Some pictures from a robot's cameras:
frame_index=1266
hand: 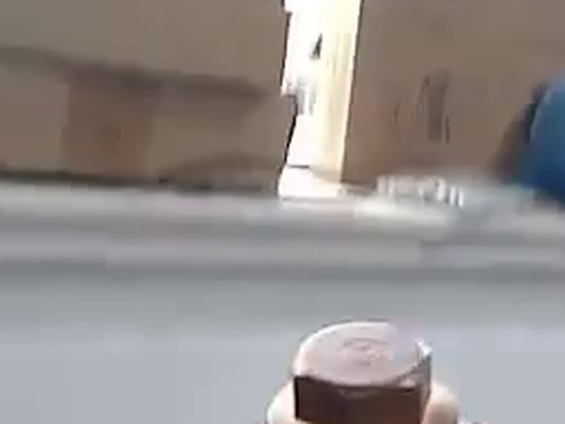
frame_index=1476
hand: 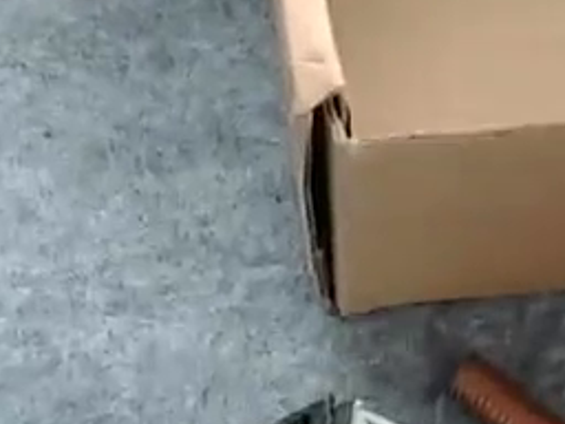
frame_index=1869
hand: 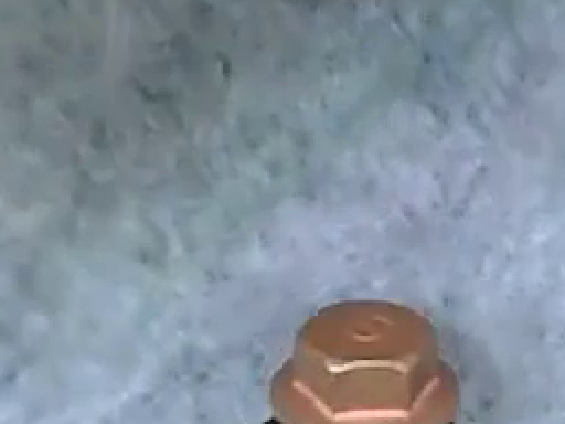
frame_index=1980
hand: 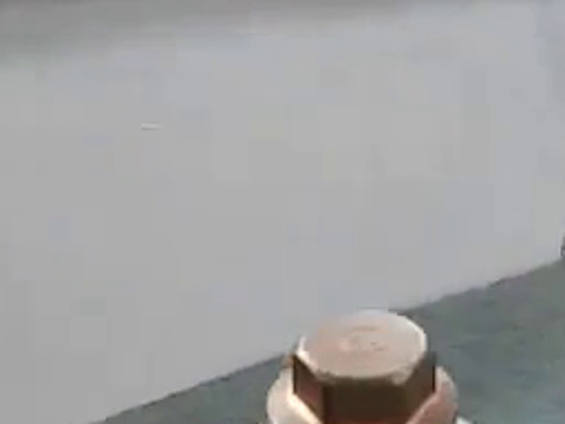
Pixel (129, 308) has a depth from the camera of 55 cm.
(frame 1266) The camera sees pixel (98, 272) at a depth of 50 cm.
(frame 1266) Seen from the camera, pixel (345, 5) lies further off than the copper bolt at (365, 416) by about 44 cm.
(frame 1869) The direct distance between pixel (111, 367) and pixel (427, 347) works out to 4 cm.
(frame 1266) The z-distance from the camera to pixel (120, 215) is 47 cm.
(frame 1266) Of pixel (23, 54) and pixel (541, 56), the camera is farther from pixel (541, 56).
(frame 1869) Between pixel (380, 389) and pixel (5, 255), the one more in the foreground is pixel (380, 389).
